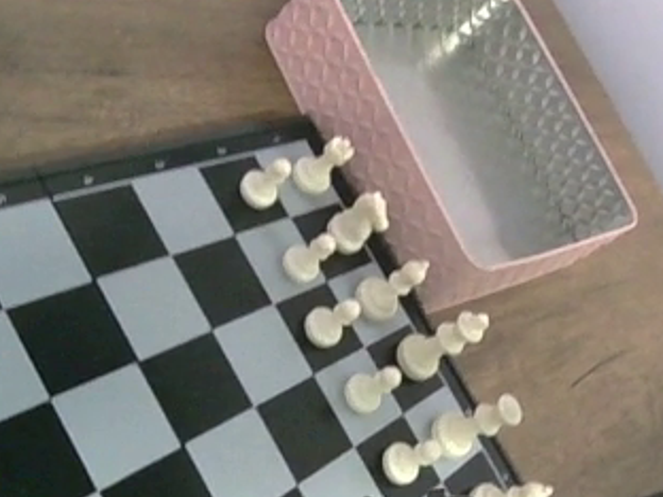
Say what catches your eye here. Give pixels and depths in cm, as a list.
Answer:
- white chessmen (394, 300): 34.9 cm

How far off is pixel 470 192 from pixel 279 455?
22.3cm

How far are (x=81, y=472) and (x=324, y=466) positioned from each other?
0.089 meters

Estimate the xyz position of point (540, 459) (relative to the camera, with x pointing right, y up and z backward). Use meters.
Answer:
(0.103, -0.104, -0.404)

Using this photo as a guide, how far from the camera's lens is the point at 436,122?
0.482m

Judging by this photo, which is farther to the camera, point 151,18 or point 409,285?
point 151,18

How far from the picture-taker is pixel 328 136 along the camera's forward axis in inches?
15.96

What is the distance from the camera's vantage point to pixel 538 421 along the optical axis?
41.7 centimetres

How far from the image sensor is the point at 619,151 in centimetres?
61.6

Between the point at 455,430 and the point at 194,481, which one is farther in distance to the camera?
the point at 455,430

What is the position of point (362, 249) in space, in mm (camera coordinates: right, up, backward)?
(14, -1, -374)

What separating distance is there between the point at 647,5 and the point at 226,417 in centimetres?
54.6

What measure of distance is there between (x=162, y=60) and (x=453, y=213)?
6.71 inches

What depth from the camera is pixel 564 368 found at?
0.450 metres

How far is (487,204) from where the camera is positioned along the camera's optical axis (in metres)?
0.472

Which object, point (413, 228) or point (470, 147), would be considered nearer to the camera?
point (413, 228)

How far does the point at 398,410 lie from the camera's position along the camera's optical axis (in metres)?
0.341

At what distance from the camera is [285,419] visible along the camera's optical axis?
30.7cm
